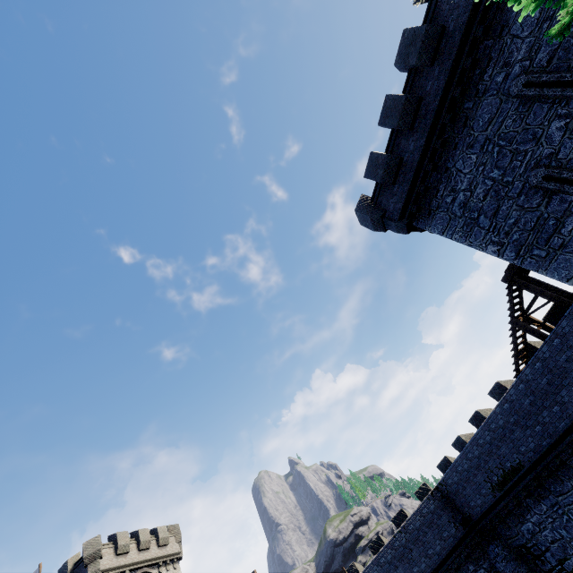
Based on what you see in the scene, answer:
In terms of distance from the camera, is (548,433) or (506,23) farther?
(548,433)

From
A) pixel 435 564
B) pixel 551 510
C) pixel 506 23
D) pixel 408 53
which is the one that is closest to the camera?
pixel 506 23

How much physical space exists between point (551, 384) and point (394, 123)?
1477 cm

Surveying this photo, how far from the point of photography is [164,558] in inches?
1213

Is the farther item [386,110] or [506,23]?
[386,110]

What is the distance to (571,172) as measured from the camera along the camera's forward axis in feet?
32.5

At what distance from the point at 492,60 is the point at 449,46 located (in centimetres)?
186

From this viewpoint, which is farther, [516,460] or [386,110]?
[516,460]

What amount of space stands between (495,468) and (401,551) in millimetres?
8872

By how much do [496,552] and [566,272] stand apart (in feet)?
58.1

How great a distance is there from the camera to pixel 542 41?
10.1 metres

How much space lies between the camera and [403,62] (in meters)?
13.1

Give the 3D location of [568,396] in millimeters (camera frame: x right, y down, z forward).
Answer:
(13195, 5123, 13383)

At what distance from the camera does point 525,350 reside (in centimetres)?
1653

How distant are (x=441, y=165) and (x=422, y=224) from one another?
2.82m

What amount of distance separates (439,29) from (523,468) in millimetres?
21744

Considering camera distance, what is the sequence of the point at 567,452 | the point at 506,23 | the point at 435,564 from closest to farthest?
1. the point at 506,23
2. the point at 567,452
3. the point at 435,564

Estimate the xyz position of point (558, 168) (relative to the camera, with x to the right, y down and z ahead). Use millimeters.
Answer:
(9670, -4190, 10195)

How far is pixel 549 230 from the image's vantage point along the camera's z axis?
10703mm

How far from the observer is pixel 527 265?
11453 millimetres

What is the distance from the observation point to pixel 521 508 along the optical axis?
16.1 metres

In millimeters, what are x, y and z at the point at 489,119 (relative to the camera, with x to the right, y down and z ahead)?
(8256, -6798, 11664)

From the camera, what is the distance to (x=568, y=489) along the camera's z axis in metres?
14.3
